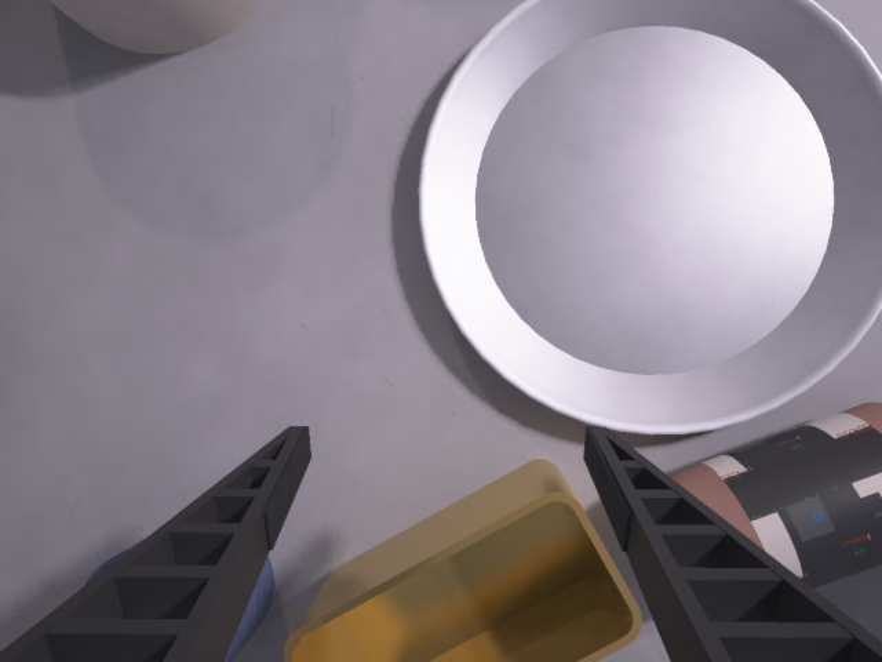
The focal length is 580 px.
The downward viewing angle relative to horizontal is 86°.
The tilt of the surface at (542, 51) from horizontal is 25°.
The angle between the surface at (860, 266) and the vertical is 64°.
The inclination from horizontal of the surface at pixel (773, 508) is 29°.
